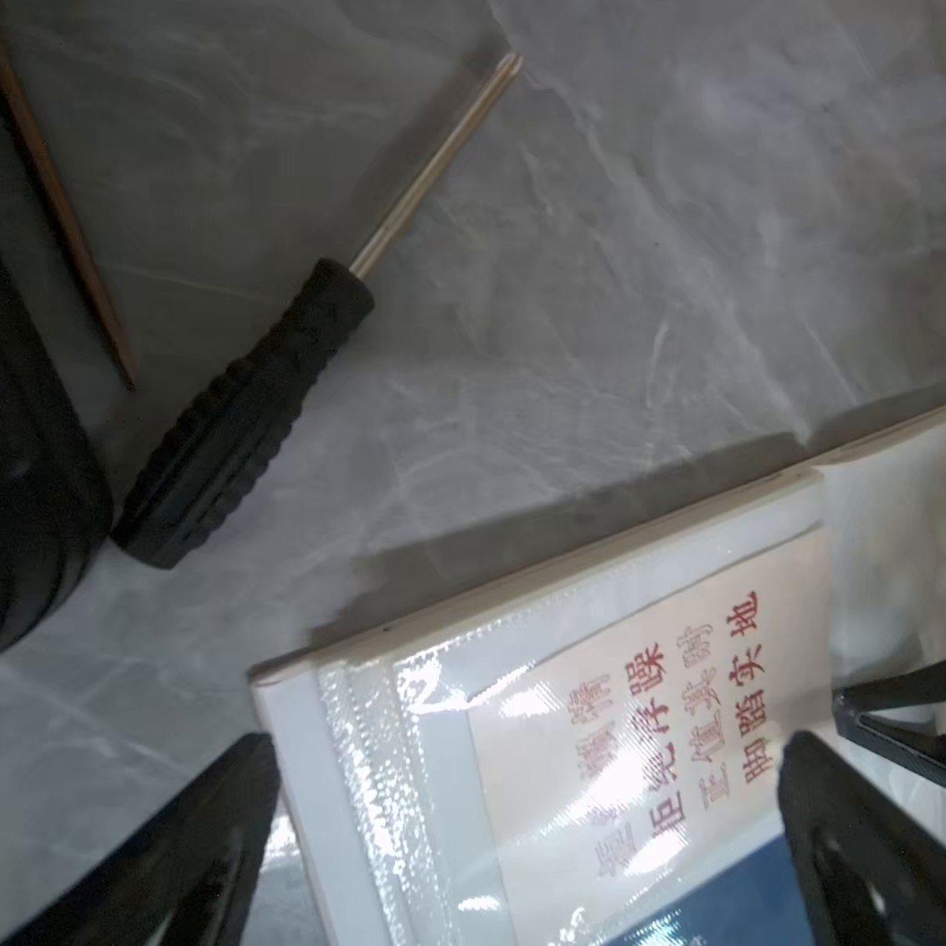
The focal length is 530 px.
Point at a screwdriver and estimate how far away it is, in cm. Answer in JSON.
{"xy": [204, 467], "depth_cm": 11.1}
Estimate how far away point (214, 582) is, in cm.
12.8
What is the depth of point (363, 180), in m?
0.132
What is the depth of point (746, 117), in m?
0.182
